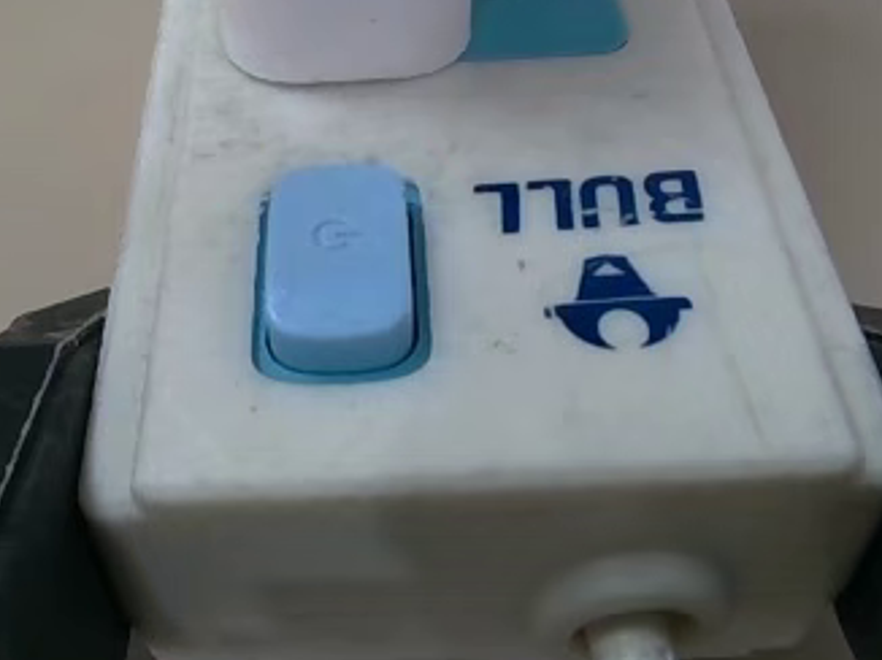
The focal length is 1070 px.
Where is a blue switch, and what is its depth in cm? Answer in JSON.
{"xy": [336, 274], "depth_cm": 7.6}
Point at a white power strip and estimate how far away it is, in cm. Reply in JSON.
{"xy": [469, 250], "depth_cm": 8.0}
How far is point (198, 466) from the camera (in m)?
0.07
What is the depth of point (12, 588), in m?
0.06
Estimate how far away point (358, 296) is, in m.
0.07
